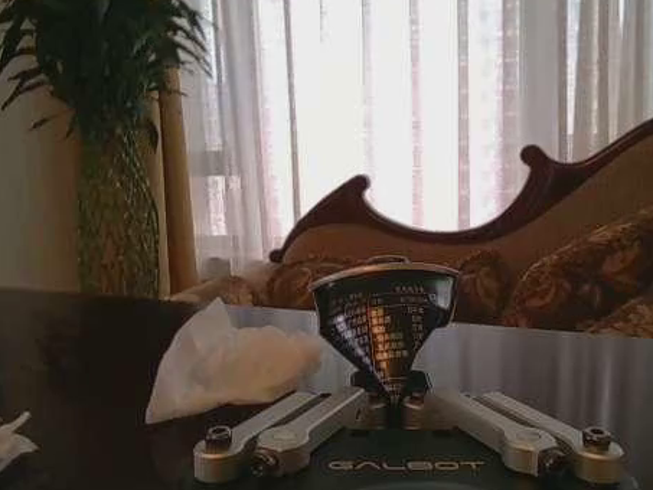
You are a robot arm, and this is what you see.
Q1. what depth is the surface at (9, 167) at
Round it.
A1. 2.6 meters.

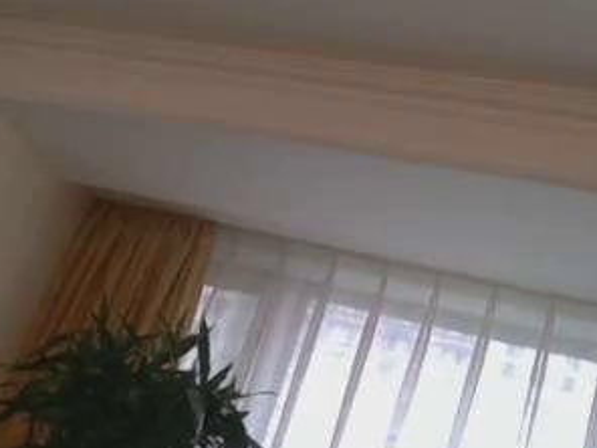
Q2. what depth is the surface at (571, 71) at
Round it.
A2. 1.9 meters.

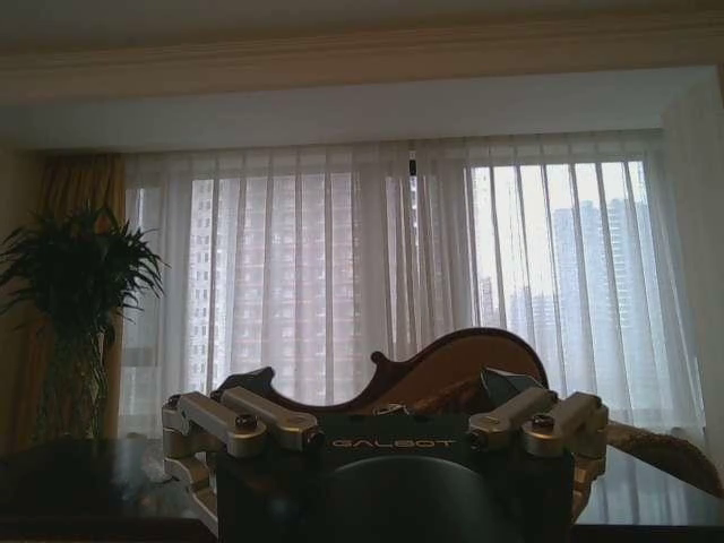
Q3. what depth is the surface at (48, 33) at
Round it.
A3. 2.0 meters.

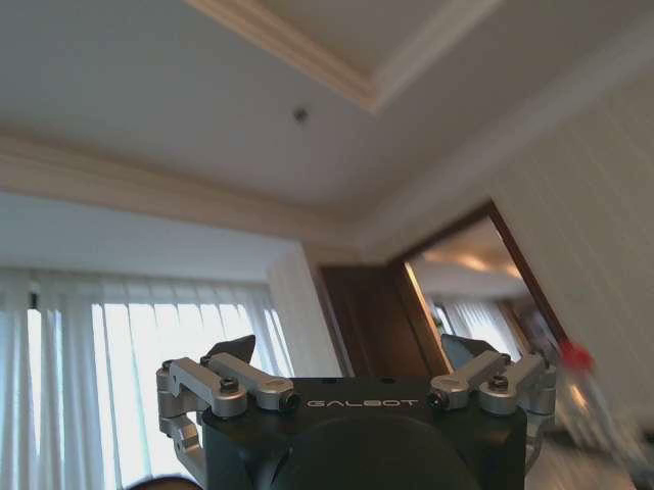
Q4. what depth is the surface at (446, 215) at
Round it.
A4. 2.8 meters.

